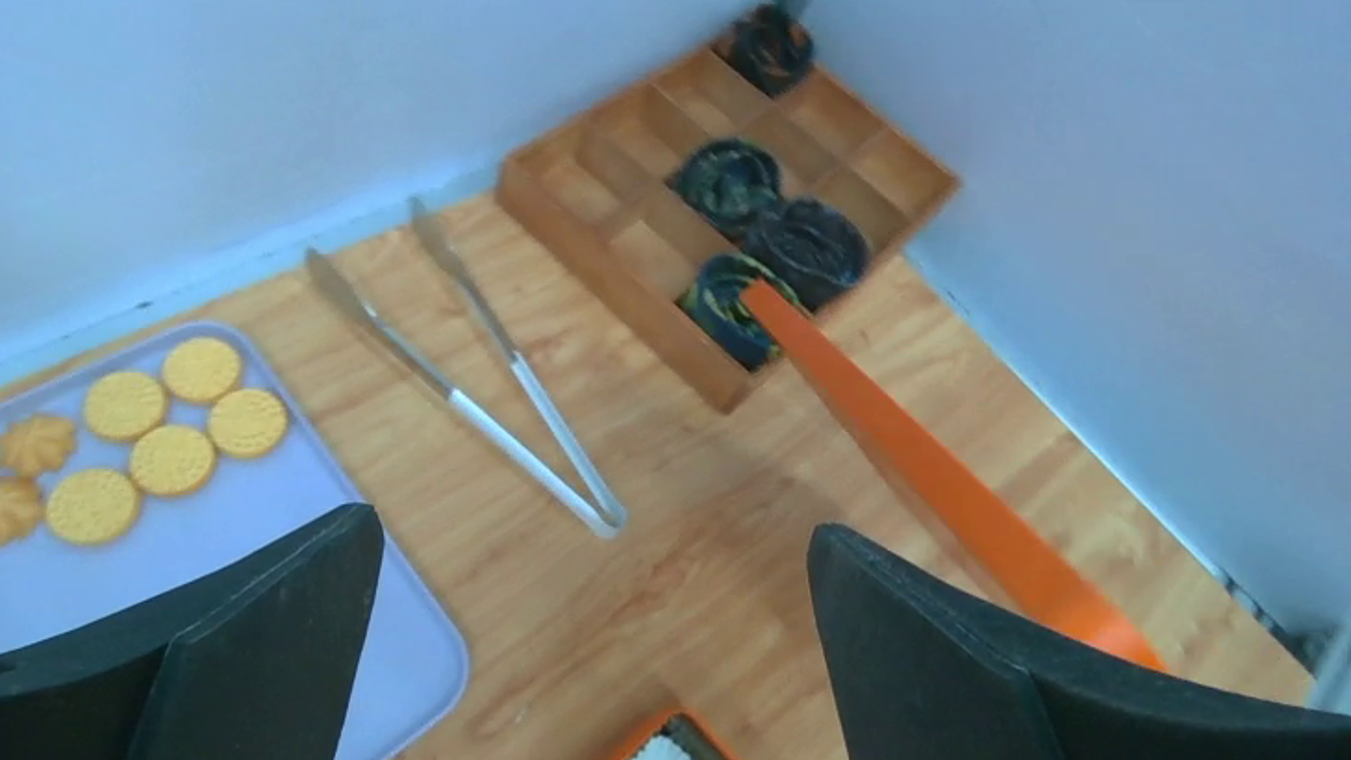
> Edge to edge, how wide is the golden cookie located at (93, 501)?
5.0 cm.
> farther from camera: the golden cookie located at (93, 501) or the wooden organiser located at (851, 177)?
The wooden organiser.
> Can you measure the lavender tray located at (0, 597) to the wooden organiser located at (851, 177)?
69.3 cm.
